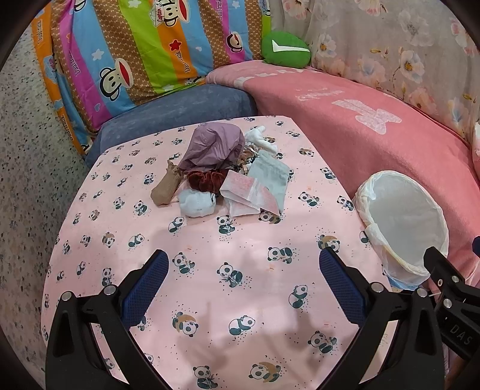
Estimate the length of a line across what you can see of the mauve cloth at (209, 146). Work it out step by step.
Real size ≈ 8.6 cm
Edges: (188, 147), (244, 145)
Size in the image = √((244 - 188)² + (147 - 145)²) = 56 px
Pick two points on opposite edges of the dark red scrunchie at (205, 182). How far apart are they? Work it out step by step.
Real size ≈ 3.0 cm
Edges: (207, 171), (207, 191)
Size in the image = 191 - 171 = 20 px
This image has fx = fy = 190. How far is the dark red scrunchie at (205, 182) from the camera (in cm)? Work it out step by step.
Depth = focal length · real size / size in the image = 190 · 3.0 / 20 = 28.5 cm
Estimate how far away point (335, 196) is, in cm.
30.3
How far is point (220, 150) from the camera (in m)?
0.257
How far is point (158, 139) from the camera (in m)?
0.490
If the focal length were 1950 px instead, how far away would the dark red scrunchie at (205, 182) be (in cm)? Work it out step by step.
Depth = focal length · real size / size in the image = 1950 · 3.0 / 20 = 292.5 cm
